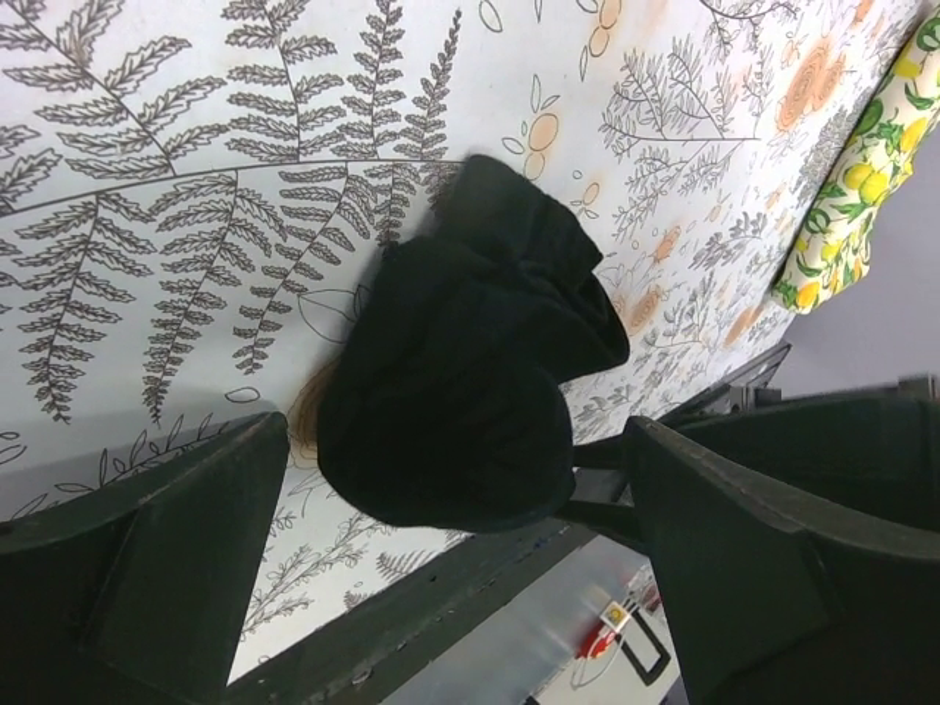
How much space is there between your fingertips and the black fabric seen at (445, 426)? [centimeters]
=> 0.4 cm.
